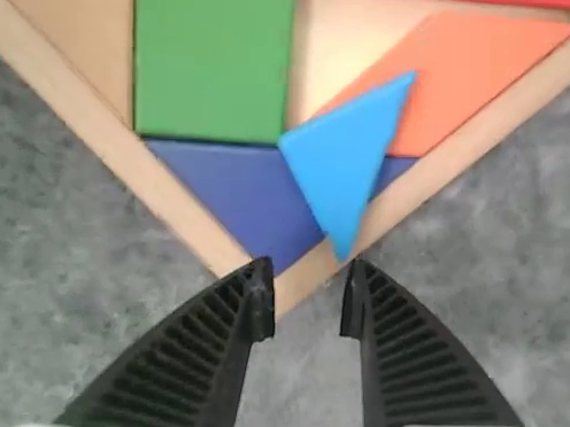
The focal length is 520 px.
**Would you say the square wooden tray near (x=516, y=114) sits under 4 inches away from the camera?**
Nope

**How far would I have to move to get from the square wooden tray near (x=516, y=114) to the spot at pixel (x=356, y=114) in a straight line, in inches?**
It's about 1.7 inches.

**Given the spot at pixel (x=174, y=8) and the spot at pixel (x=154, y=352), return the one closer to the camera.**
Pretty sure it's the spot at pixel (x=154, y=352).

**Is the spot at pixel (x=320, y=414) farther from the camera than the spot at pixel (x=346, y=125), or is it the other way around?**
It would be the spot at pixel (x=320, y=414).

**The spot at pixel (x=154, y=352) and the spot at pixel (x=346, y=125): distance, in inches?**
approx 2.6 inches

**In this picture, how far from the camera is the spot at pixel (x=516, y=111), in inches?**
Around 5.0 inches.

